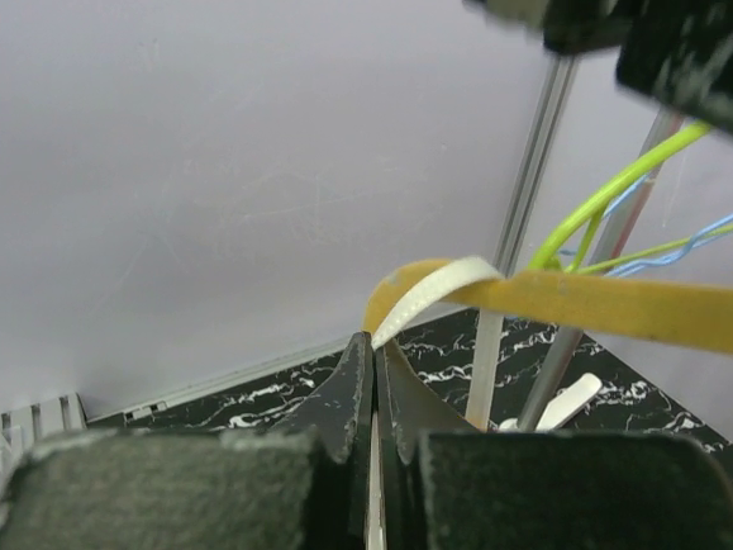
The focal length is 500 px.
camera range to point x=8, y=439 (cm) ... 55.3
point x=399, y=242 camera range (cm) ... 78.1
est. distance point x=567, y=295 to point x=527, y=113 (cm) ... 75.3
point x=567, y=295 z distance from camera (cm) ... 10.1
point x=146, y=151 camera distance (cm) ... 52.3
